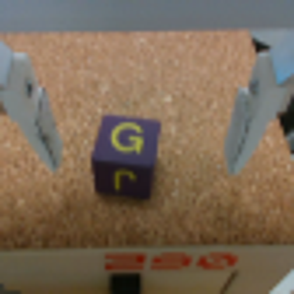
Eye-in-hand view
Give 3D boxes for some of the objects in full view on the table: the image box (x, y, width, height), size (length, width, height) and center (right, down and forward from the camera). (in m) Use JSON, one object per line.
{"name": "purple letter cube", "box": [91, 116, 70, 84], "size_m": [0.035, 0.032, 0.040], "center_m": [-0.012, 0.008, 0.220]}

